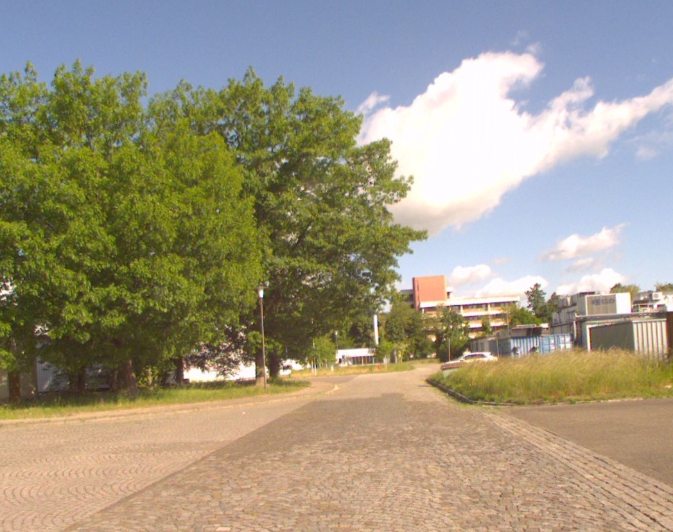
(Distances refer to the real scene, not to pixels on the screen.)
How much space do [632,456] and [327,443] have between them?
5031 mm

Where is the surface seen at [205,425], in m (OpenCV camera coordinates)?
(-3.51, 4.18, 15.98)

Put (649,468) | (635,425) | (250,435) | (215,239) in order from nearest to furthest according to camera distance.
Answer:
(649,468)
(635,425)
(250,435)
(215,239)

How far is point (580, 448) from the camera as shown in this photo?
9.52 m

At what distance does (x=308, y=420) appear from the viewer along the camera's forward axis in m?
15.9

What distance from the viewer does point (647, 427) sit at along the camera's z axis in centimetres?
1117

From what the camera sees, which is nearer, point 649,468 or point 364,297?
point 649,468

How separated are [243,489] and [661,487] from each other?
4599mm

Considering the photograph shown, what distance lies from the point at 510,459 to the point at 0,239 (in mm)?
19798

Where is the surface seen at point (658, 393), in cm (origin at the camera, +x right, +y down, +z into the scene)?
(891, 355, 1762)

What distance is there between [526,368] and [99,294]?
14730 millimetres

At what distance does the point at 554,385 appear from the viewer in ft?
61.1

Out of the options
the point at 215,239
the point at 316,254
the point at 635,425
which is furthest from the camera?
the point at 316,254

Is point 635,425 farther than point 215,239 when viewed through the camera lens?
No

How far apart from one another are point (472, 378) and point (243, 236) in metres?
11.4

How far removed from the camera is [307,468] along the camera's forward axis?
848 centimetres

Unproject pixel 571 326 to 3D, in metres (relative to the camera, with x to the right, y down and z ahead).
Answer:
(19.42, 5.13, 53.14)

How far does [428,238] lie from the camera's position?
3386cm

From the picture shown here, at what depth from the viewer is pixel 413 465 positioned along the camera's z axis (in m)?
8.32

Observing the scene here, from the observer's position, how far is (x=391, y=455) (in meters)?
9.50

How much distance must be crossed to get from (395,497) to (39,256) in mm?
16929

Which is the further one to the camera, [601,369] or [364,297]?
[364,297]

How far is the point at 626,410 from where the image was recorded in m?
14.2
